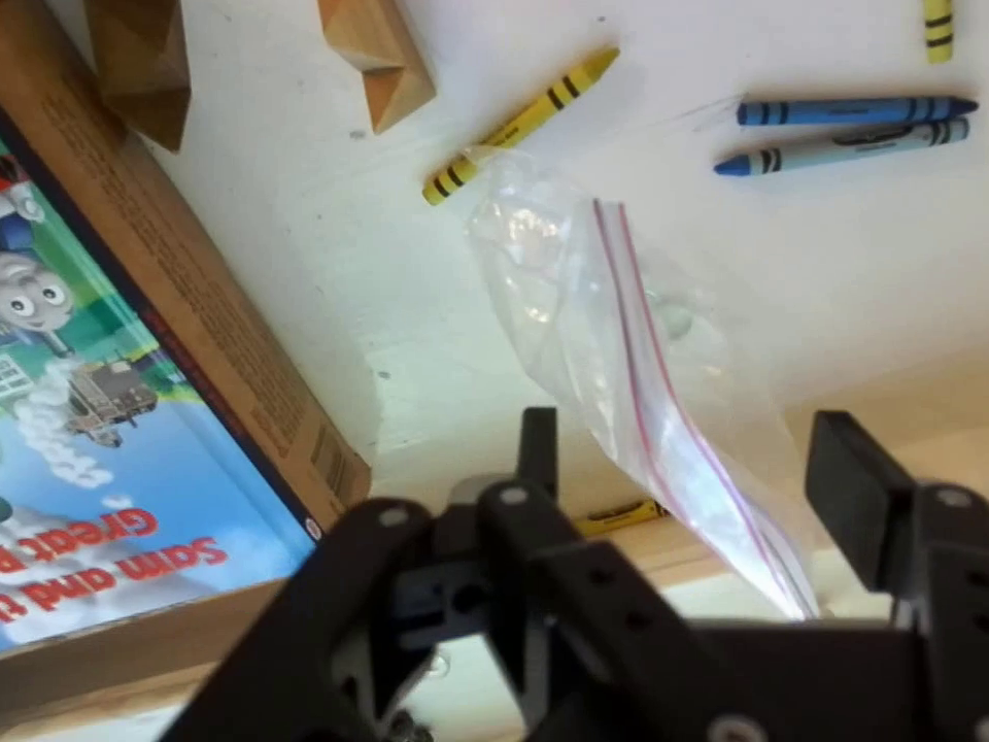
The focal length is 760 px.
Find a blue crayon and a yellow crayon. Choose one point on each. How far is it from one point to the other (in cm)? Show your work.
Blue crayon: at (874, 109), depth ≈ 26.6 cm
Yellow crayon: at (572, 86), depth ≈ 25.6 cm
Gap across the image ≈ 10.6 cm
Depth gap = 26.6 − 25.6 = 1.0 cm
Straight-line distance = √(gap across the image² + depth gap²) = √(10.6² + 1.0²) = 10.6 cm
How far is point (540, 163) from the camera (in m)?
0.278
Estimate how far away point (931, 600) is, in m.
0.091
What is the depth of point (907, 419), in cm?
35.9
